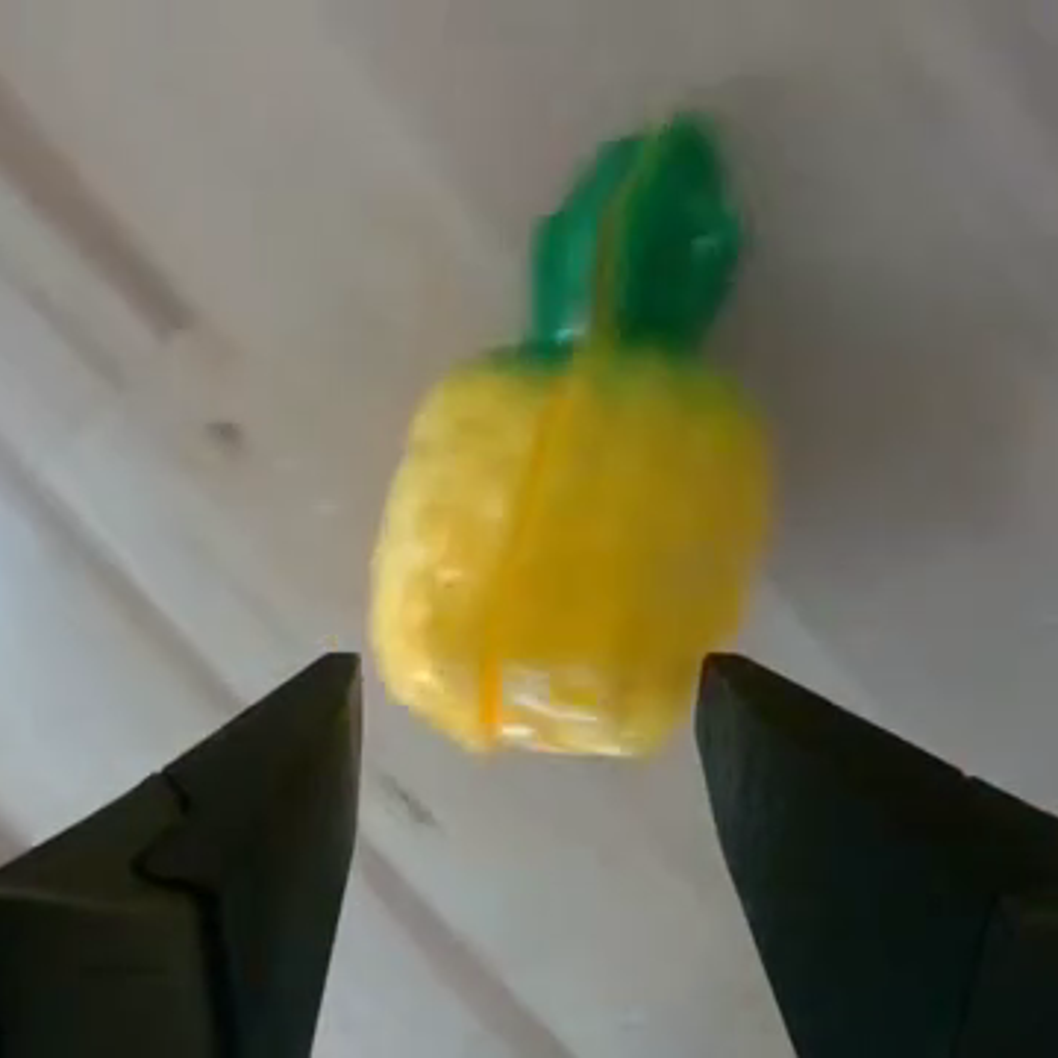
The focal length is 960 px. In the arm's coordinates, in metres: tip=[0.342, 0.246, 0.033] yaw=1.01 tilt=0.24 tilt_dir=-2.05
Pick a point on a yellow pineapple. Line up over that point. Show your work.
Yellow pineapple: at (574, 545)
Going straight down, the gripper lands at: (551, 699)
Offset right in the picture ≈ 0.002 m
Offset up in the picture ≈ 0.018 m
Picture right, in the arm's axes = (cos(yaw), sin(yaw)) = (cos(1.01), sin(1.01)) = (0.532, 0.847)
Picture up, in the arm's axes = (-sin(yaw), cos(yaw)) = (-0.847, 0.532)
Move = offset right × picture right + offset up × picture up = 0.002 × (0.532, 0.847) + 0.018 × (-0.847, 0.532) = (-0.014, 0.011) m
Target = tip + move = (0.342, 0.246) + (-0.014, 0.011) = (0.328, 0.257) m
Distance to move = √((-0.014)² + 0.011²) = 0.018 m
Lined up before the move (within 0.02 m)? 0.018 < 0.02, so yes
